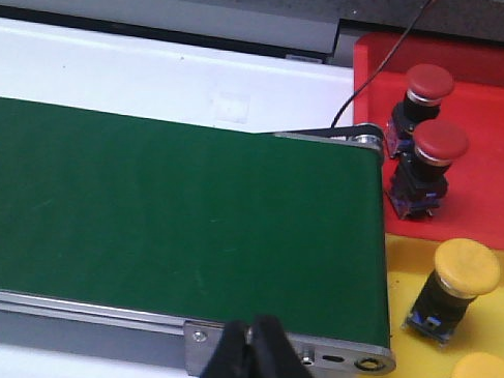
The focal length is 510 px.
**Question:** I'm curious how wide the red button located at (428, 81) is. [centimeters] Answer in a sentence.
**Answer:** The real width of the red button located at (428, 81) is roughly 3.4 centimeters.

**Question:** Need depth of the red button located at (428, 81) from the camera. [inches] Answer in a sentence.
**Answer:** Seen from the camera, the red button located at (428, 81) lies at a depth of 15.5 inches.

